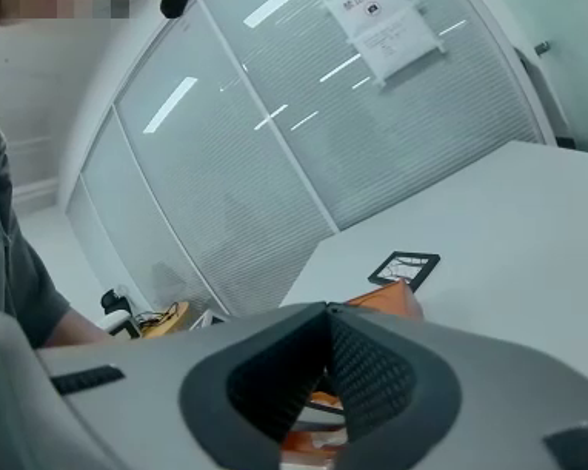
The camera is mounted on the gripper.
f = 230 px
Q1. What is the depth value of point (297, 70)?
(A) 90.9 cm
(B) 62.8 cm
A1. (A) 90.9 cm

Q2. What is the depth value of point (447, 97)?
(A) 133.4 cm
(B) 40.0 cm
(C) 21.9 cm
(D) 73.1 cm
A2. (D) 73.1 cm

Q3. What is the depth value of point (465, 239)?
(A) 22.4 cm
(B) 11.2 cm
(C) 5.6 cm
(D) 44.9 cm
A3. (D) 44.9 cm

Q4. What is the depth value of point (425, 137)?
(A) 83.7 cm
(B) 10.2 cm
(C) 41.5 cm
(D) 20.6 cm
A4. (A) 83.7 cm

Q5. What is the depth value of point (207, 238)?
(A) 154.3 cm
(B) 74.7 cm
A5. (A) 154.3 cm

Q6. What is the depth value of point (265, 153)?
(A) 550.5 cm
(B) 114.1 cm
(C) 51.9 cm
(D) 250.6 cm
A6. (B) 114.1 cm

